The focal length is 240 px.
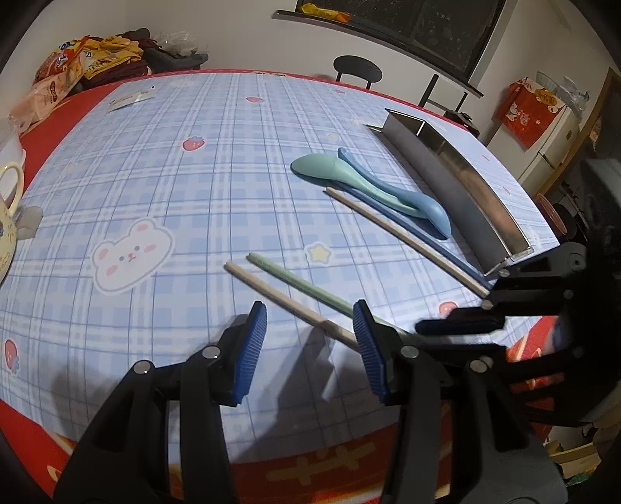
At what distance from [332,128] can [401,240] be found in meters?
0.196

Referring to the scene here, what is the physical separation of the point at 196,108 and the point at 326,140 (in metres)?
0.189

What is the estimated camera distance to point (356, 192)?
0.217 meters

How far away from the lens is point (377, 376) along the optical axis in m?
0.073

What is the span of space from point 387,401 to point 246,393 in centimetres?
5.0

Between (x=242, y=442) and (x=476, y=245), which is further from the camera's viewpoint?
(x=476, y=245)

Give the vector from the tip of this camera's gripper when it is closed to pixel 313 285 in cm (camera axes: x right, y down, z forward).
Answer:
(0.2, -1.1, 2.3)

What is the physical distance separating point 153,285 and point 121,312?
29mm

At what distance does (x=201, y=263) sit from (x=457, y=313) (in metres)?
0.166

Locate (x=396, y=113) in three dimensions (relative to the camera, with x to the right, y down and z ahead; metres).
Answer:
(0.137, -0.214, 0.318)

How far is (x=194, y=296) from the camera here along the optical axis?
0.129 meters

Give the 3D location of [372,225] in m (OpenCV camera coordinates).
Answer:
(0.053, -0.020, 0.202)

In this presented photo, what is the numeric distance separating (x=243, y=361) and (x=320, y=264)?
98mm

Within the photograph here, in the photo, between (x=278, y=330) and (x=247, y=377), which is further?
(x=278, y=330)

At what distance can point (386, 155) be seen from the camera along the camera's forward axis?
29.4cm

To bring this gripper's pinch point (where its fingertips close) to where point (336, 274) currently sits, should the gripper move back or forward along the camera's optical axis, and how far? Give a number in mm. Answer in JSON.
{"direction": "forward", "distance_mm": 33}

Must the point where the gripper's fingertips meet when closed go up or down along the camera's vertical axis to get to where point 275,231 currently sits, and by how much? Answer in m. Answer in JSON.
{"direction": "up", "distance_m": 0.047}

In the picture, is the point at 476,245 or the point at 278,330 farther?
the point at 476,245

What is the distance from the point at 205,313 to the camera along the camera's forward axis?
12.5cm

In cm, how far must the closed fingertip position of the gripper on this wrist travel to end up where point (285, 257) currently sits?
4.5

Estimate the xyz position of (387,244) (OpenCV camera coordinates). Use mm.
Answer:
(65, -3, 193)

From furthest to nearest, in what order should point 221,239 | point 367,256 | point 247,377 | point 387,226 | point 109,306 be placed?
1. point 387,226
2. point 367,256
3. point 221,239
4. point 109,306
5. point 247,377

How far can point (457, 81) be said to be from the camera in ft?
3.680

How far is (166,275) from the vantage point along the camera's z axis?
13.0cm

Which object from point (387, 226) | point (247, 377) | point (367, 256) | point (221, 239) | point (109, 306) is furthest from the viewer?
point (387, 226)

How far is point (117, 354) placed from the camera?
9.3 cm

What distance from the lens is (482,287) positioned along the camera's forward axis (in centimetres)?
19.1
